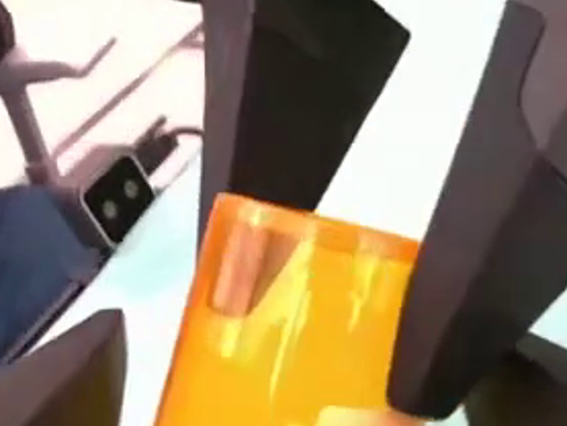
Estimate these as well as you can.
deeper object, the surface at (363, 103) vs the surface at (545, 62) = The surface at (363, 103).
nearest pick (the surface at (301, 58), the surface at (541, 394)) = The surface at (541, 394).
distance the surface at (541, 394) to the surface at (490, 295) = 16 mm.
depth reading for the surface at (504, 119) = 75 mm.
the surface at (490, 295) depth from viewpoint = 78 mm.
distance camera to the surface at (396, 392) = 80 mm.
Euclidean the surface at (301, 58)–the surface at (396, 392) = 66 mm.
